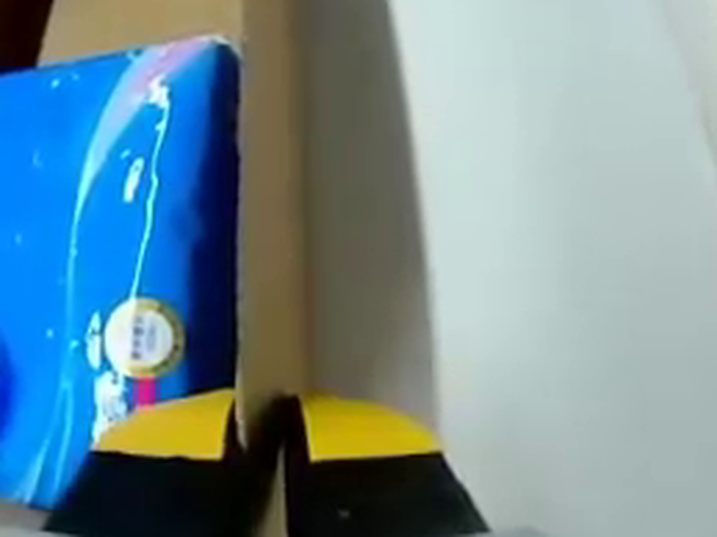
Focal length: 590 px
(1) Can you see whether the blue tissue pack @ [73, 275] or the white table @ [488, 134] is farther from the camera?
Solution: the white table
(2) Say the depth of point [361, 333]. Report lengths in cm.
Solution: roughly 18.7 cm
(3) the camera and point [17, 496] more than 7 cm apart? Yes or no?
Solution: yes
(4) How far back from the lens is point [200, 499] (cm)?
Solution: roughly 7.7 cm
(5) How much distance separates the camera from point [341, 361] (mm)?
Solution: roughly 185 mm
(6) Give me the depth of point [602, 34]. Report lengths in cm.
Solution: roughly 20.5 cm
